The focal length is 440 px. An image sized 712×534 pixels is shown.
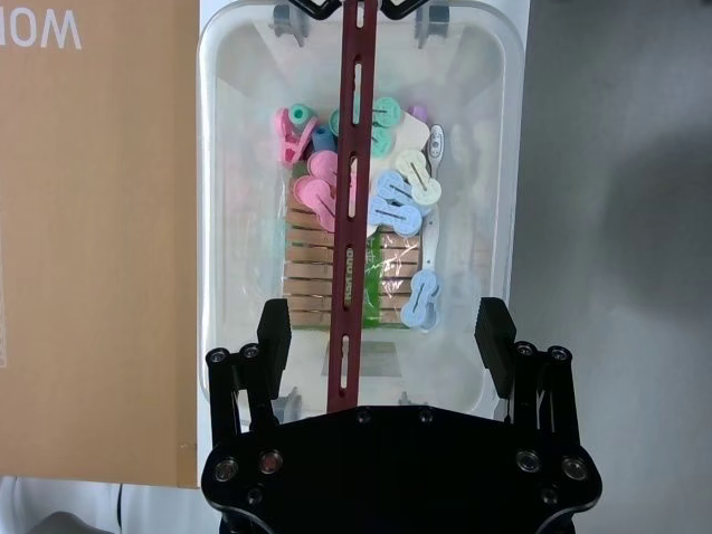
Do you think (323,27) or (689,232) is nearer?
(323,27)

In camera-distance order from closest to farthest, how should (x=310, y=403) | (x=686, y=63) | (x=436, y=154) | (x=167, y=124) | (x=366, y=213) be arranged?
(x=366, y=213), (x=310, y=403), (x=436, y=154), (x=167, y=124), (x=686, y=63)

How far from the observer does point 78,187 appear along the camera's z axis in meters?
0.460

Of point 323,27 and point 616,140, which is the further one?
point 616,140

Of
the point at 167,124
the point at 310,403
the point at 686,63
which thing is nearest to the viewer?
the point at 310,403

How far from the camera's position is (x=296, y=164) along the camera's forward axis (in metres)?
0.382

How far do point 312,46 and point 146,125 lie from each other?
24.7cm

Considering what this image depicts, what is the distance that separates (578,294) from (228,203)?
97.1cm

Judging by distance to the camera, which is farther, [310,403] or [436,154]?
[436,154]

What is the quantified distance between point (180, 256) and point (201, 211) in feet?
0.757

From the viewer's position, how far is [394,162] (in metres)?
0.369

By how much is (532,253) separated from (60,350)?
92.0cm

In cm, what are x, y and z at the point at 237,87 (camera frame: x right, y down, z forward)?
(-7.7, -11.6, 28.3)

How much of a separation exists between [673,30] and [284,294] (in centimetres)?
108.5

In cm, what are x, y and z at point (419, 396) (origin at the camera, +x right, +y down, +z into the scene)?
(4.4, 9.0, 30.5)

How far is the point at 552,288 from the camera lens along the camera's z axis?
102.9cm

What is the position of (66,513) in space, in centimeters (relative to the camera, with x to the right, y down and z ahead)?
(-36.6, 31.1, 54.6)

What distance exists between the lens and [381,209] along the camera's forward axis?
0.364 metres

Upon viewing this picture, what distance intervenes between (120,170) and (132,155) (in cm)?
2.1

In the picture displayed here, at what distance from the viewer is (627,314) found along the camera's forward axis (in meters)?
1.038

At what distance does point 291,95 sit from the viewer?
371 millimetres

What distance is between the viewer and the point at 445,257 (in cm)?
39.7

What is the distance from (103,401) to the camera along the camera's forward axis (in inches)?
19.24
